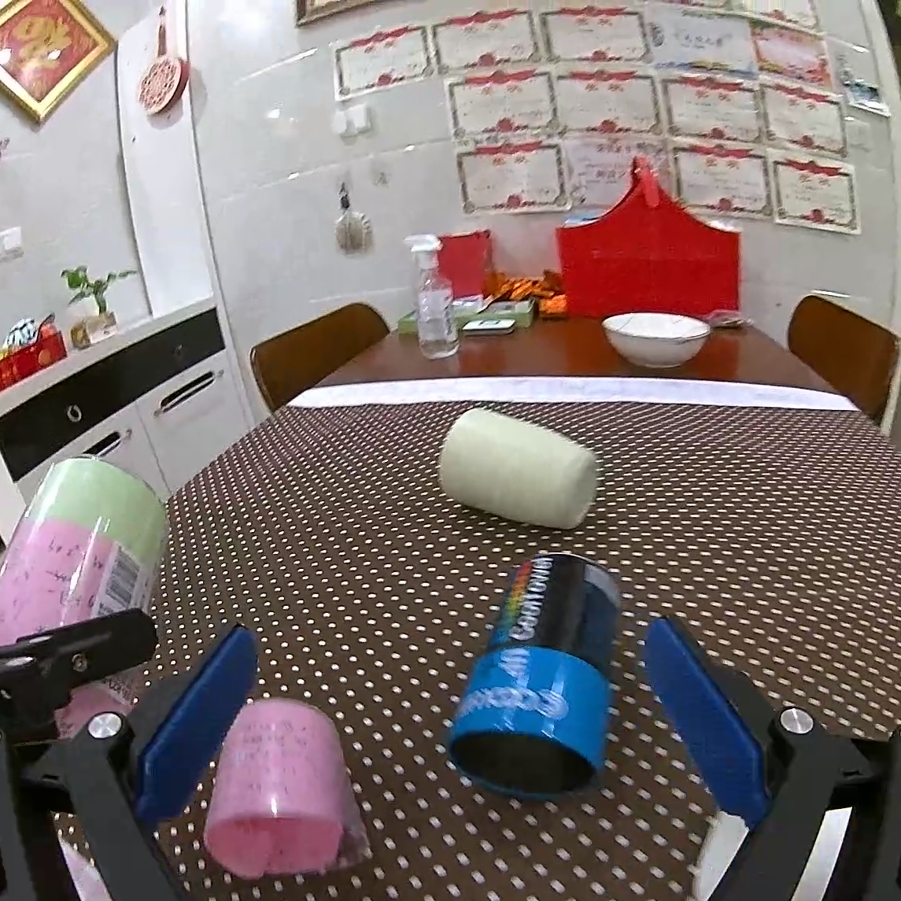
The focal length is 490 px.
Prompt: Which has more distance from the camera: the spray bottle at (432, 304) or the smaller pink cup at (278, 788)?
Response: the spray bottle

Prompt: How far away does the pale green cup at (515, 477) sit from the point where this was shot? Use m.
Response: 0.348 metres

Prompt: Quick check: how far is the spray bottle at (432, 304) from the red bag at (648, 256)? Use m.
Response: 0.499 metres

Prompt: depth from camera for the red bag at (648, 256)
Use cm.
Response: 89.8 centimetres

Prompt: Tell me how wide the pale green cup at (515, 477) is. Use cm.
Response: 7.4 centimetres

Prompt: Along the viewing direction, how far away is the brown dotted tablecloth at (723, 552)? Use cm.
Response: 31.8 centimetres

